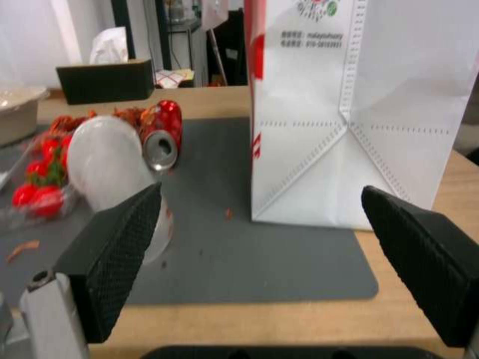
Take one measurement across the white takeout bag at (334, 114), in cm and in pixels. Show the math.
Physical size ≈ 19.7 cm
Opposite edges: (251, 114), (463, 114)
Apparent size = 463 − 251 = 212 px
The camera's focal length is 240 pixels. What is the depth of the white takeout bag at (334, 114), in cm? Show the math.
Distance = focal length × physical size / apparent size = 240 × 19.7 / 212 = 22.3 cm
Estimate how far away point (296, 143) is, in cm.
25.7
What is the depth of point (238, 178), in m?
0.376
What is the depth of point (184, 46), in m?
1.751
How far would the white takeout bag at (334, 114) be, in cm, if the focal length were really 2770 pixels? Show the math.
Distance = focal length × physical size / apparent size = 2770 × 19.7 / 212 = 257.4 cm
